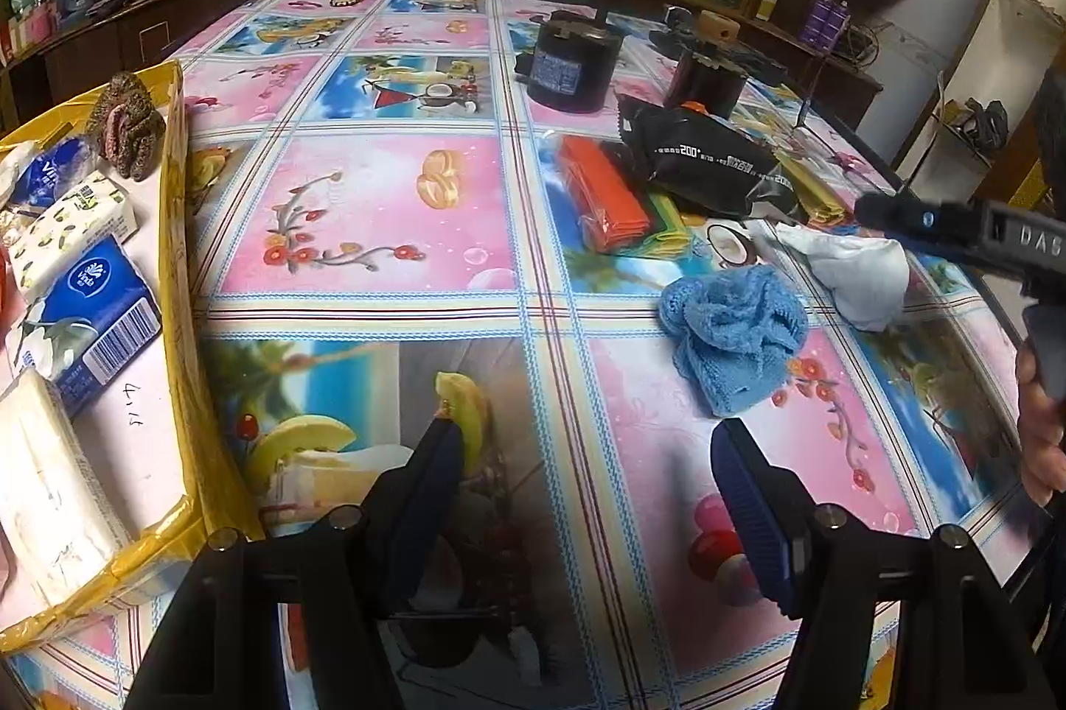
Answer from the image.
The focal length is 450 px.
As the camera sees it, how much left or right, up or down, and forward or back does the crumpled blue cloth located at (733, 328) need to travel to get to the orange pack located at (601, 193)?
[A] 4.7 centimeters right, then 6.1 centimeters down, then 4.9 centimeters forward
[B] 4.7 centimeters left, then 6.1 centimeters up, then 4.9 centimeters forward
[C] 4.7 centimeters right, then 6.1 centimeters up, then 4.9 centimeters forward
[D] 4.7 centimeters left, then 6.1 centimeters down, then 4.9 centimeters forward
B
Given a maximum jaw aperture of 1 centimeter, is the orange pack located at (601, 193) too wide to be grasped between the jaws?
[A] No
[B] Yes
B
Give the horizontal direction the black packet located at (707, 155) has to move in to be centred in the image.
[A] right
[B] left
B
in the picture, is the crumpled blue cloth located at (733, 328) down or up relative to the black packet located at (707, 155)?
[A] up
[B] down
B
